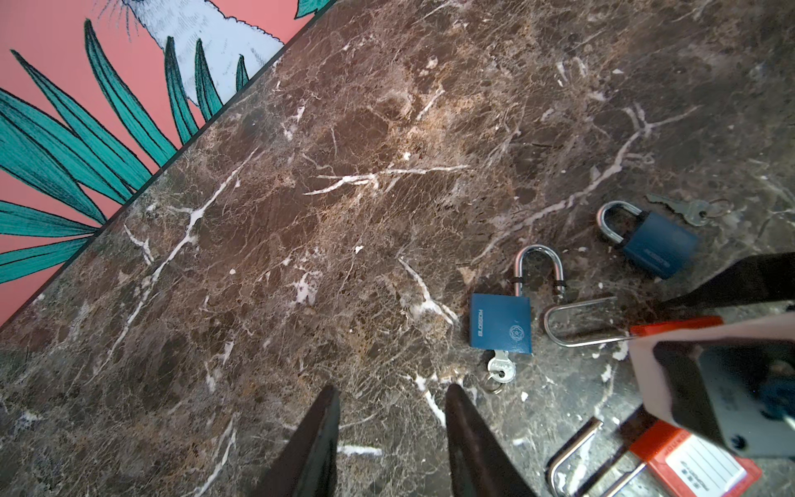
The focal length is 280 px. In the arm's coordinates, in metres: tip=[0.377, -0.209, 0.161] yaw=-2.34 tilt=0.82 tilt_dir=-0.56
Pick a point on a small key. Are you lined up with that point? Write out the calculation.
Small key: pixel (694, 209)
Spot straight below the gripper: (424, 367)
Error right in the picture ≈ 0.217 m
Error up in the picture ≈ 0.108 m
Picture right, in the arm's axes = (cos(yaw), sin(yaw)) = (cos(-2.34), sin(-2.34)) = (-0.696, -0.718)
Picture up, in the arm's axes = (-sin(yaw), cos(yaw)) = (0.718, -0.696)
Move = error right * picture right + error up * picture up = 0.217 * (-0.696, -0.718) + 0.108 * (0.718, -0.696) = (-0.073, -0.231) m
Goal = tip + move = (0.377, -0.209) + (-0.073, -0.231) = (0.304, -0.440) m
Distance to move = sqrt((-0.073)^2 + (-0.231)^2) = 0.242 m
Lined up (within 0.02 m)? 0.242 >= 0.02, so no
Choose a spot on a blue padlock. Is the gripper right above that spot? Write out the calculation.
Blue padlock: pixel (661, 245)
Spot straight below the gripper: (424, 367)
Error right in the picture ≈ 0.180 m
Error up in the picture ≈ 0.080 m
Picture right, in the arm's axes = (cos(yaw), sin(yaw)) = (cos(-2.34), sin(-2.34)) = (-0.696, -0.718)
Picture up, in the arm's axes = (-sin(yaw), cos(yaw)) = (0.718, -0.696)
Move = error right * picture right + error up * picture up = 0.180 * (-0.696, -0.718) + 0.080 * (0.718, -0.696) = (-0.068, -0.185) m
Goal = tip + move = (0.377, -0.209) + (-0.068, -0.185) = (0.309, -0.394) m
Distance to move = sqrt((-0.068)^2 + (-0.185)^2) = 0.197 m
Lined up (within 0.02 m)? 0.197 >= 0.02, so no
